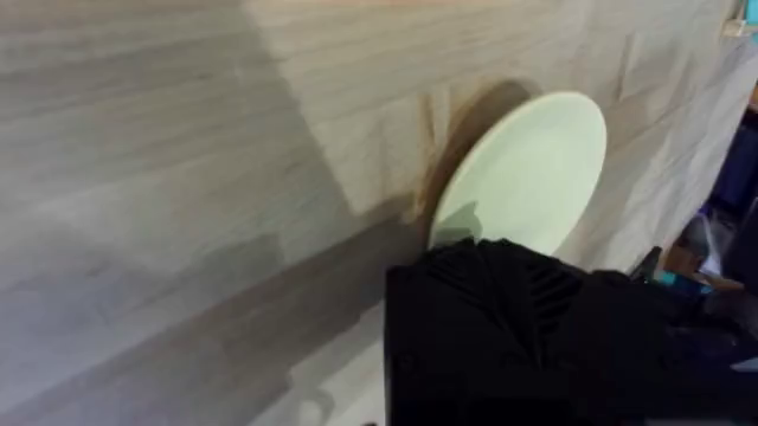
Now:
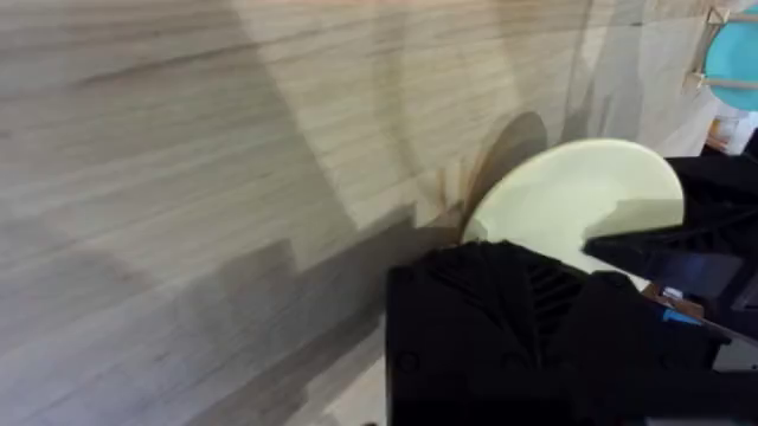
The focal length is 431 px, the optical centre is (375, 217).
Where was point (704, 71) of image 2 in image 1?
[745, 17]
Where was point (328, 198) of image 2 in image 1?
[293, 118]
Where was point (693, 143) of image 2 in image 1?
[732, 106]
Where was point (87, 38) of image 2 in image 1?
out of view
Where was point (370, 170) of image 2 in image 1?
[342, 91]
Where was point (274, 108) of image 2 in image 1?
out of view
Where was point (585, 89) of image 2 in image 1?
[603, 24]
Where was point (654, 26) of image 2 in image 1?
out of view
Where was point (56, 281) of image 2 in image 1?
out of view
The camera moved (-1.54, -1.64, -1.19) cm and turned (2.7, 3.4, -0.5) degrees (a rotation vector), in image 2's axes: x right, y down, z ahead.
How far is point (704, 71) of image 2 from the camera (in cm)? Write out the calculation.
Same point in image 1: (745, 17)
Lens distortion: small
Corrected for the turn = (745, 17) rotated by (-2.7, -3.4, 0.5) degrees = (698, 53)
Shift in y = 53 - 71 = -18 px
Pixels from centre = 53 - 217 = -164 px
Depth = (focal length × move down - pixels from centre × move ahead) / shift = (431 × (-1.64) - (-164) × (-1.19)) / (-18) = (-706.84 - 195.16) / (-18) = -902 / (-18) = 50.1 cm
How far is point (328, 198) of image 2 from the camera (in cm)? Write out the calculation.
Same point in image 1: (293, 118)
Lens distortion: small
Corrected for the turn = (293, 118) rotated by (-2.7, -3.4, 0.5) degrees = (268, 137)
Shift in y = 137 - 198 = -61 px
Pixels from centre = 137 - 217 = -80 px
Depth = (focal length × move down - pixels from centre × move ahead) / shift = (431 × (-1.64) - (-80) × (-1.19)) / (-61) = (-706.84 - 95.2) / (-61) = -802.04 / (-61) = 13.1 cm
